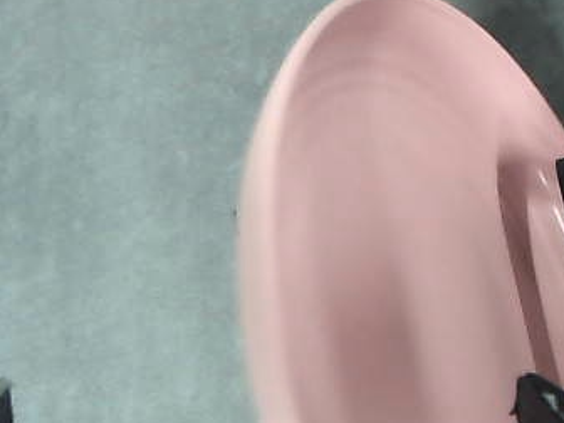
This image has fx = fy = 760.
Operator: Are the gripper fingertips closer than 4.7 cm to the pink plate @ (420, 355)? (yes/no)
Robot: No.
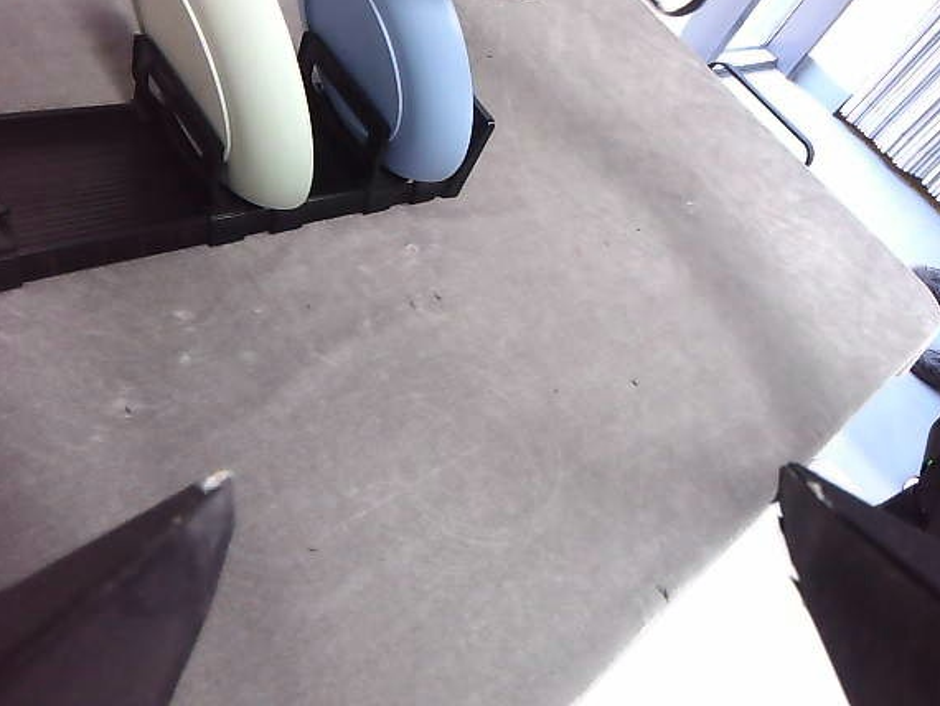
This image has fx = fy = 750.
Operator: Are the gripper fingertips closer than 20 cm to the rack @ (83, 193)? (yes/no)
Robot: No.
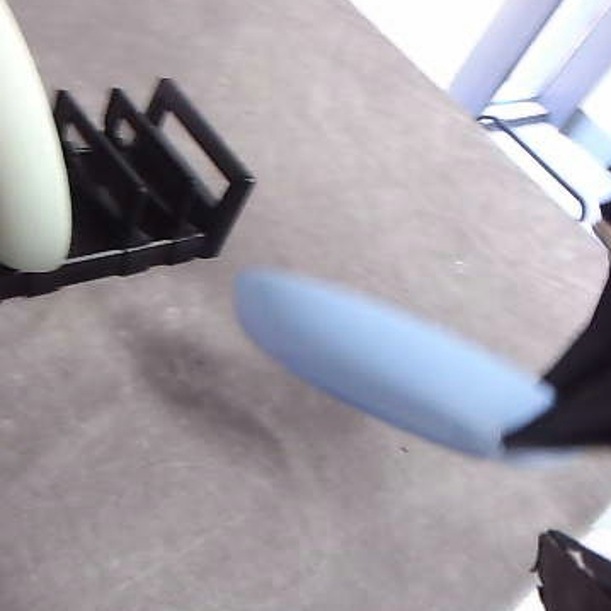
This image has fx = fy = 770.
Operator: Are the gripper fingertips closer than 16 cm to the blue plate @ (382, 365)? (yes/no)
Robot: No.
